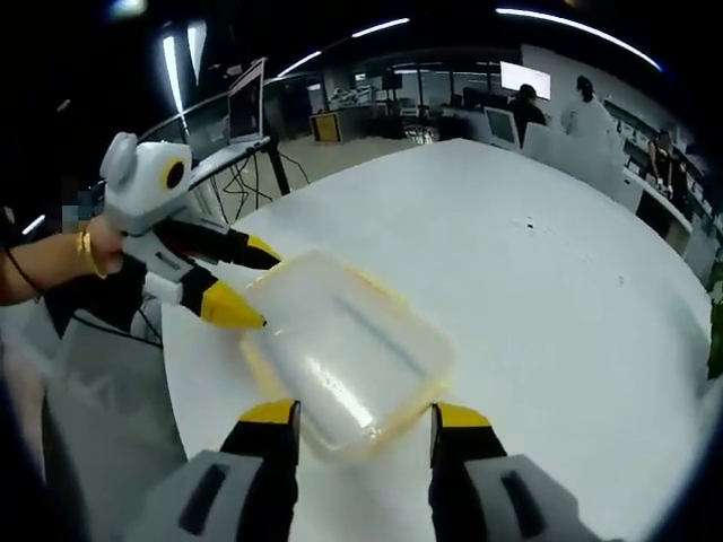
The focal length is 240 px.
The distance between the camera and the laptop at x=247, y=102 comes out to 0.445 m.
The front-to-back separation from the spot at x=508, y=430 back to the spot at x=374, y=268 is 0.157 m.
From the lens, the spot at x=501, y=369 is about 0.188 m away.
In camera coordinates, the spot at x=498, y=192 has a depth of 0.436 m.
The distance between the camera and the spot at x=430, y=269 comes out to 0.291 m.
